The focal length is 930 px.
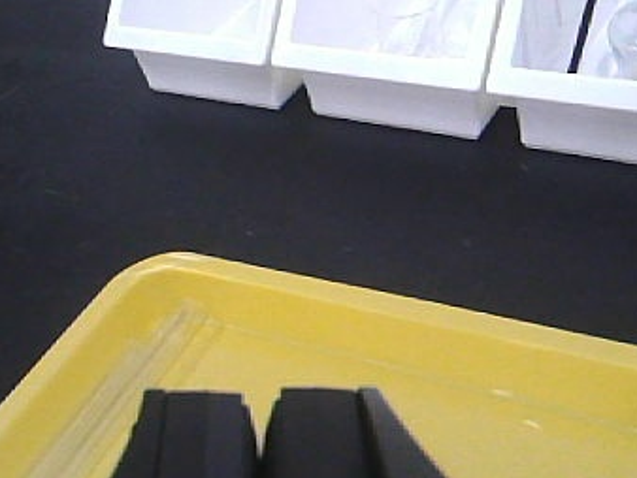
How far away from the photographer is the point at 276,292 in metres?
0.49

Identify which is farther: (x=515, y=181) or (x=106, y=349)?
(x=515, y=181)

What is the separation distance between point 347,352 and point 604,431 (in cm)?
12.8

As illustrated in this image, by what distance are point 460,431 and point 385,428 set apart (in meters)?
0.34

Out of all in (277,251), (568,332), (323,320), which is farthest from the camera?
(277,251)

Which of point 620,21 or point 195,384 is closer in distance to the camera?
point 195,384

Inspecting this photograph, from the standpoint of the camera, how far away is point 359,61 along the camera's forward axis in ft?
2.02

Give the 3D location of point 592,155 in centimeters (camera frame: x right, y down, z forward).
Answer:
(17.0, -5.2, 59.2)

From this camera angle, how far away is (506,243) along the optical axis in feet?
1.79

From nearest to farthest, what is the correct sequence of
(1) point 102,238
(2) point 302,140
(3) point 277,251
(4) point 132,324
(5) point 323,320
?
(5) point 323,320 → (4) point 132,324 → (3) point 277,251 → (1) point 102,238 → (2) point 302,140

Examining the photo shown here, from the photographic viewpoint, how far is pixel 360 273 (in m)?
0.55

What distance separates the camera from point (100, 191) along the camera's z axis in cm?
66.6

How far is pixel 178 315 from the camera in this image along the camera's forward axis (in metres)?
0.53

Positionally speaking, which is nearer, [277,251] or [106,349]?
[106,349]

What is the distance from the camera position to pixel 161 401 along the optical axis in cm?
11.5

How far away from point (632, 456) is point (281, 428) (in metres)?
0.34

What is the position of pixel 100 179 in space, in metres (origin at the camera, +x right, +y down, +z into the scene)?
(-0.160, -0.043, 0.677)

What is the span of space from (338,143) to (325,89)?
42 millimetres

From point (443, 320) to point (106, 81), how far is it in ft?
1.50

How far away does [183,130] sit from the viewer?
0.71 meters

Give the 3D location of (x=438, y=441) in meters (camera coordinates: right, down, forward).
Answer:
(0.055, 0.095, 0.443)

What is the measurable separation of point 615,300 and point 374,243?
14.1 centimetres

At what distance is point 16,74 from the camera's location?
33.29 inches
